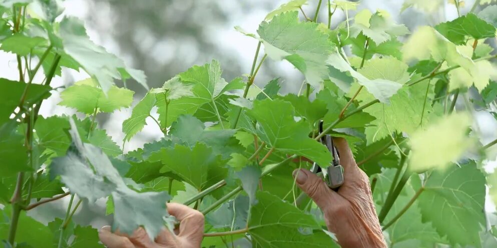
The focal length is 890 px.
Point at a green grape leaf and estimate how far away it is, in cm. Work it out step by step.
Pixel: (105, 183)
Edges: (66, 154), (161, 227)
Size in the image = √((161 − 66)² + (227 − 154)²) = 120 px
Real size ≈ 12.7 cm
Distance from the camera = focal length × real size ÷ size in the image = 890 × 12.7 ÷ 120 = 94.2 cm
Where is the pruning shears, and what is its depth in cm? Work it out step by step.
Pixel: (334, 166)
Edges: (322, 120), (335, 190)
Size in the image = √((335 − 322)² + (190 − 120)²) = 71 px
Real size ≈ 10.3 cm
Distance from the camera = focal length × real size ÷ size in the image = 890 × 10.3 ÷ 71 = 129.1 cm
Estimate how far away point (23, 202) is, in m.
1.016
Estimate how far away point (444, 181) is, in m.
1.487
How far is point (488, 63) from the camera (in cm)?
130.2
